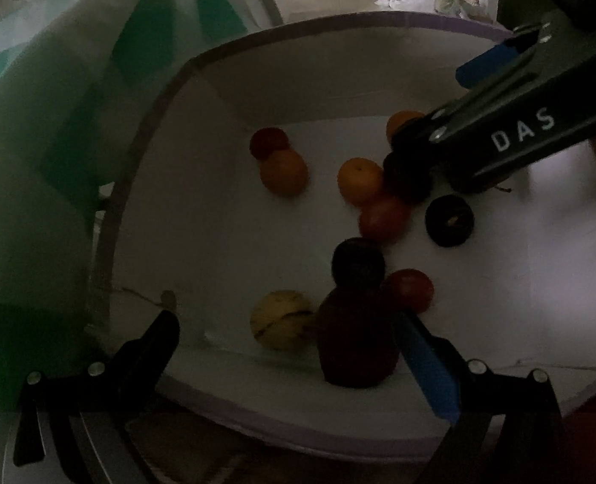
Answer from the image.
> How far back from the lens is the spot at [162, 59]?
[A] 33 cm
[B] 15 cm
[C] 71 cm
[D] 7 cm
[B] 15 cm
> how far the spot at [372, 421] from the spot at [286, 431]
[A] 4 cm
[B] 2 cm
[A] 4 cm
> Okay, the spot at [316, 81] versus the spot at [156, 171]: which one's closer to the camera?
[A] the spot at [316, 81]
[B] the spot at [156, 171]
[B] the spot at [156, 171]
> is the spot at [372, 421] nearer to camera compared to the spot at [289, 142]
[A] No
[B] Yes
[B] Yes
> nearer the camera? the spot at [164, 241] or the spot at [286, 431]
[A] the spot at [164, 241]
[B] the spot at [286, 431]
[B] the spot at [286, 431]
